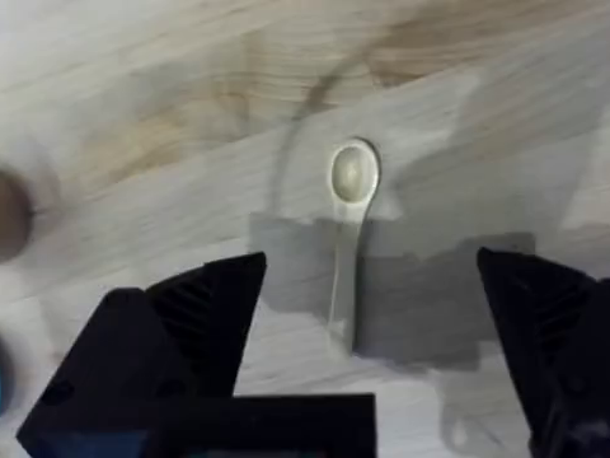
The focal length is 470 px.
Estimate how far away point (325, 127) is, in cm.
22.1
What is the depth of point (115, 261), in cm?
25.5
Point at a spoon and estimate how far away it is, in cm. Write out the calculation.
Pixel: (355, 171)
Edges: (328, 336), (360, 139)
Apparent span = √((360 − 328)² + (336 − 139)²) = 200 px
True span ≈ 10.0 cm
Distance = focal length × true span ÷ apparent span = 470 × 10.0 ÷ 200 = 23.5 cm
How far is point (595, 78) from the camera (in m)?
0.197
